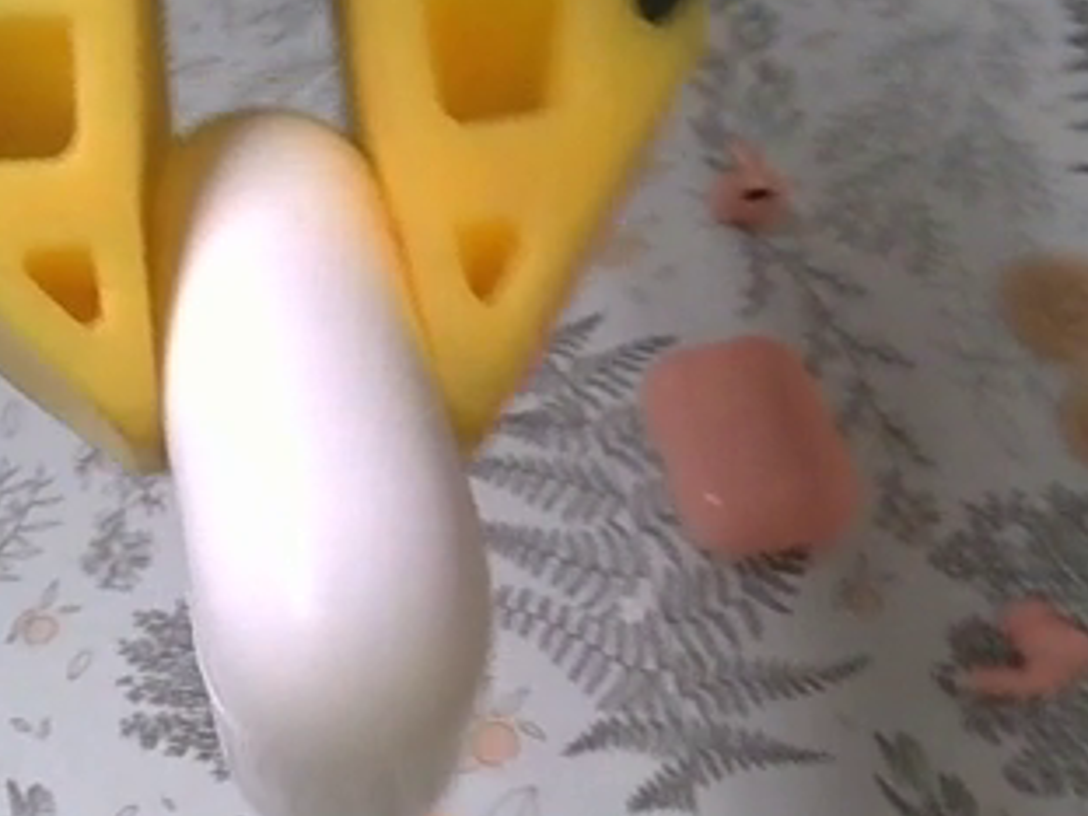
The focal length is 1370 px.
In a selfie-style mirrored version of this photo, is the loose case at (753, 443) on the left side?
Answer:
yes
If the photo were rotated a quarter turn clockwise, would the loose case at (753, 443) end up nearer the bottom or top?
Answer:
bottom
